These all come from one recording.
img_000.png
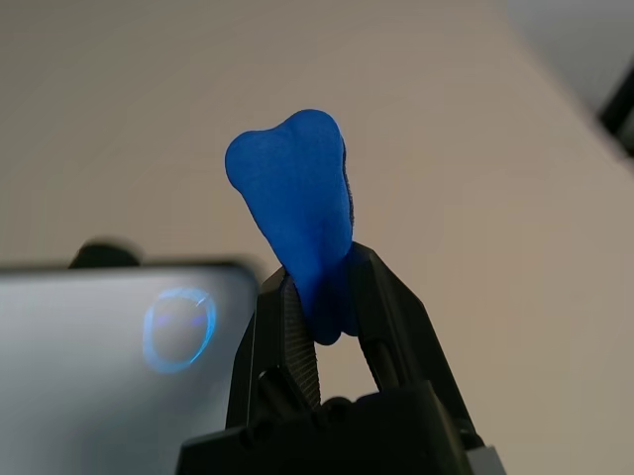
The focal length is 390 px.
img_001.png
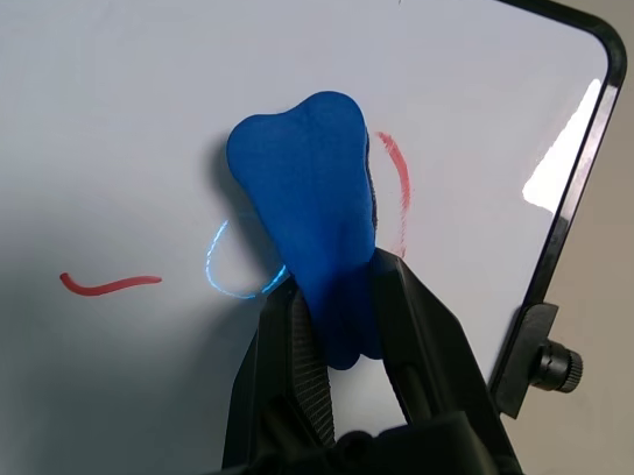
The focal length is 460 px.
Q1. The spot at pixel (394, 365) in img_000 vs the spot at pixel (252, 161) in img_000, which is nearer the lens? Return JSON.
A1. {"estimate": "spot at pixel (394, 365) in img_000"}

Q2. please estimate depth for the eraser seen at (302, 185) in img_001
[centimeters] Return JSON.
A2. {"estimate_cm": 13.1}

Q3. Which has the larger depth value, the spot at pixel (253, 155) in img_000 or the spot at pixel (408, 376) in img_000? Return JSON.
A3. {"estimate": "spot at pixel (253, 155) in img_000"}

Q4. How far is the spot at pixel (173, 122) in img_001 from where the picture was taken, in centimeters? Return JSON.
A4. {"estimate_cm": 16.0}

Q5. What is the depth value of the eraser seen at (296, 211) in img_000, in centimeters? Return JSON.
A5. {"estimate_cm": 10.9}

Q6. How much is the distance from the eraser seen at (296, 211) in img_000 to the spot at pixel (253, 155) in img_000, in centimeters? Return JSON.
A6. {"estimate_cm": 1.9}

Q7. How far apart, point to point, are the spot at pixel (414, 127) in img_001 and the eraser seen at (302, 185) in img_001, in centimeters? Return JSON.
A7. {"estimate_cm": 5.6}

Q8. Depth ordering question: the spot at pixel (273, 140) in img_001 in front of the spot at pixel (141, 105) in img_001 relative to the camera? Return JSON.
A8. {"estimate": true}

